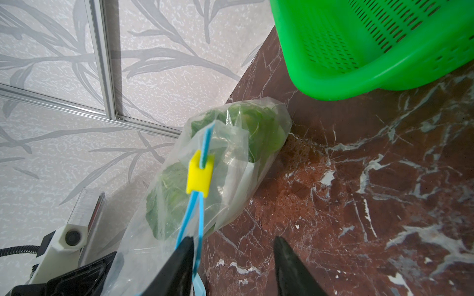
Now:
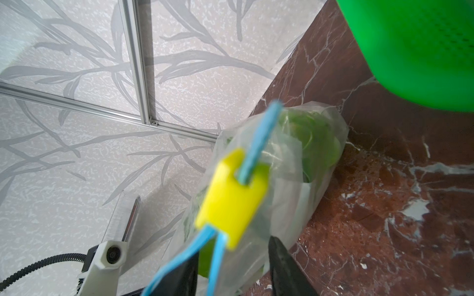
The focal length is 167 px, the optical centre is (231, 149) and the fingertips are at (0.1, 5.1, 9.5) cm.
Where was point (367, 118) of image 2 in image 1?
[302, 113]
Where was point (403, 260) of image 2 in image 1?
[320, 215]
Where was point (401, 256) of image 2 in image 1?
[319, 213]
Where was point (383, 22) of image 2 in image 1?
[297, 41]
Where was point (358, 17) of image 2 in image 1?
[284, 36]
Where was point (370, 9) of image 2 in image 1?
[291, 31]
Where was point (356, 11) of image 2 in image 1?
[284, 31]
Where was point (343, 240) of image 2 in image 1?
[285, 210]
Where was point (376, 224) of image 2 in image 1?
[305, 193]
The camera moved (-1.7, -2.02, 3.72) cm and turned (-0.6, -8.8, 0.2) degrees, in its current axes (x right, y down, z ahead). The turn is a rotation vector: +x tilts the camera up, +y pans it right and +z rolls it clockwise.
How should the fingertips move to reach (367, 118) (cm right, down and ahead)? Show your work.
In image 1: (302, 113)
Lens distortion: small
Corrected for the turn = (302, 113) rotated by (0.6, 8.8, -0.2) degrees = (335, 108)
Disparity in x = 335 - 367 = -32 px
Pixels from centre = 335 - 231 = 104 px
Depth = (focal length · move right - pixels from centre · move ahead) / disparity = (167 · (-1.7) - 104 · 3.72) / (-32) = (-283.9 - 386.88) / (-32) = -670.78 / (-32) = 21.0 cm
Right of the camera ≈ 17.2 cm
Down from the camera ≈ -3.7 cm
From the fingertips = (right, down, depth) - fingertips = (17.2, -3.7, 21.0) - (0.1, 5.1, 9.5) = (17.1, -8.8, 11.5) cm
Between the fingers? no
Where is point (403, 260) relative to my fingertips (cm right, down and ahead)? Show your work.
In image 1: (320, 215)
Lens distortion: small
Corrected for the turn = (320, 215) rotated by (0.6, 8.8, -0.2) degrees = (356, 219)
Disparity in x = 356 - 403 = -47 px
Pixels from centre = 356 - 231 = 125 px
Depth = (focal length · move right - pixels from centre · move ahead) / disparity = (167 · (-1.7) - 125 · 3.72) / (-47) = (-283.9 - 465) / (-47) = -748.9 / (-47) = 15.9 cm
Right of the camera ≈ 16.5 cm
Down from the camera ≈ 9.9 cm
From the fingertips = (right, down, depth) - fingertips = (16.5, 9.9, 15.9) - (0.1, 5.1, 9.5) = (16.4, 4.8, 6.4) cm
Between the fingers? no
